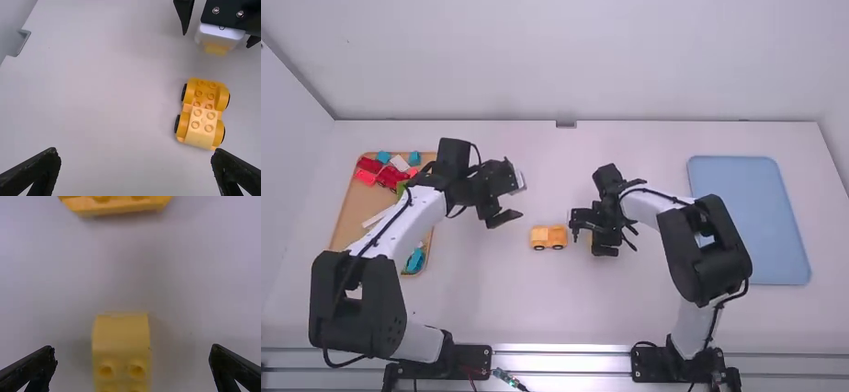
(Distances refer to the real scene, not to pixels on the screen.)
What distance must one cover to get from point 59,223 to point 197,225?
0.078 meters

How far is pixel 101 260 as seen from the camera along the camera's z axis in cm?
9.4

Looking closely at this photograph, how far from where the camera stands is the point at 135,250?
3.65 inches

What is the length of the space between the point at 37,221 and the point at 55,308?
0.051m

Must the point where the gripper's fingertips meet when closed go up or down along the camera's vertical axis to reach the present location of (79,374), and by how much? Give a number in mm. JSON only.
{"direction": "down", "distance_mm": 20}

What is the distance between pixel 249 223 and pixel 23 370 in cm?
13.7

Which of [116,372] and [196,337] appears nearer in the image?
[116,372]

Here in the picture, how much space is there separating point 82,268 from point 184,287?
0.205 ft

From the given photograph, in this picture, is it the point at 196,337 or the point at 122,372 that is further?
the point at 196,337

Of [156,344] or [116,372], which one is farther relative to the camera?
[156,344]

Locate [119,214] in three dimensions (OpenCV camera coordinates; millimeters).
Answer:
(-6, -45, 89)

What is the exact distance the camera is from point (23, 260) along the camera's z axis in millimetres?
94

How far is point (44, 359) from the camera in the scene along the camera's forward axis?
0.085 m

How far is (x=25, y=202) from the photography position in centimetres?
8.7

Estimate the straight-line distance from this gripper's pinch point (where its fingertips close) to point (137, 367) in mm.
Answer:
15

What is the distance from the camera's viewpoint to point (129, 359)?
79 millimetres

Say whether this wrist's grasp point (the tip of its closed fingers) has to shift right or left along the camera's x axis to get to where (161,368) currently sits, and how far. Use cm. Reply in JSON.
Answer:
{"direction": "right", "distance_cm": 2.0}

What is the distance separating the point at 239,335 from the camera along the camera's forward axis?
10.4 centimetres

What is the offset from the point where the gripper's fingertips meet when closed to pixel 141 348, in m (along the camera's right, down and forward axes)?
(0.004, -0.009, -0.016)

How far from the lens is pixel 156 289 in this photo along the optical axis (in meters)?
0.098

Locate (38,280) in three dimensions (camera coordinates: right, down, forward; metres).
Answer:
(-0.056, -0.009, 0.097)

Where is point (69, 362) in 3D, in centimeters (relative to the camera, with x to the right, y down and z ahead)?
(-4.2, 4.5, 10.8)

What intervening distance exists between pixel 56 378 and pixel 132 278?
89 millimetres

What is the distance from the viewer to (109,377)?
8.1cm

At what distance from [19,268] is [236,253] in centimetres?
13.0
